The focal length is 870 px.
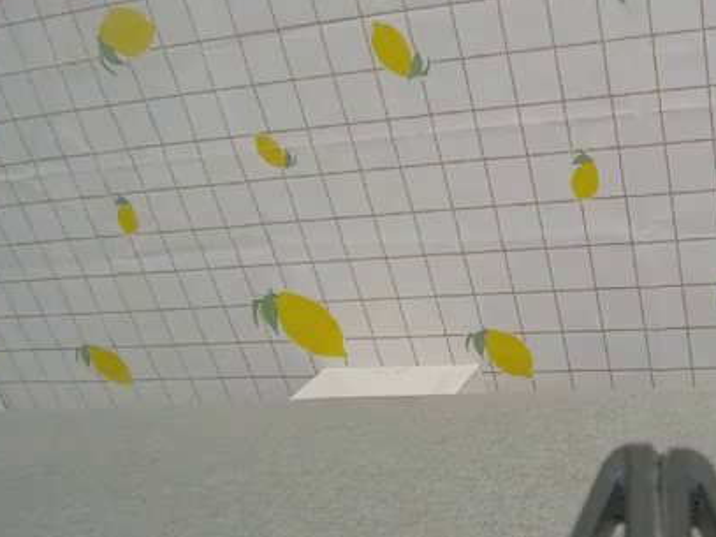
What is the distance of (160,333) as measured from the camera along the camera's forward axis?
1.182 meters

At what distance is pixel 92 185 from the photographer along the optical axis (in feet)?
3.729

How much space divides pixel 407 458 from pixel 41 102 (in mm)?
845

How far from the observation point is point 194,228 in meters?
1.091

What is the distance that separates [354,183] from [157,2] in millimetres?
259

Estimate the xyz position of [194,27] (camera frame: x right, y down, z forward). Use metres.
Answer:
(-0.151, -0.237, 0.991)

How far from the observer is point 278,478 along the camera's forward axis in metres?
0.419

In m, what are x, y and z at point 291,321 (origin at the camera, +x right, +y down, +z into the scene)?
(-0.072, 0.064, 1.078)

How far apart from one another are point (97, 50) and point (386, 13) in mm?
340

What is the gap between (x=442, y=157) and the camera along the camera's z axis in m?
0.902

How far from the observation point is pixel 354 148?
0.950 metres

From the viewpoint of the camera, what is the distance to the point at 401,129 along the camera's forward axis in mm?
913

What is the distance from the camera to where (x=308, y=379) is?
1096 mm

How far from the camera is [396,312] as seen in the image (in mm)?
1001

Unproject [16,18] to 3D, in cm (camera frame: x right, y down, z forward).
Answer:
(-34.2, -25.7, 109.4)

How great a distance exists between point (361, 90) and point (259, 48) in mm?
113

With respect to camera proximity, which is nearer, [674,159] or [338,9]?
[674,159]

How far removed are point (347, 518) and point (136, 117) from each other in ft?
2.561

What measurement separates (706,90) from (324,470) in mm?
526
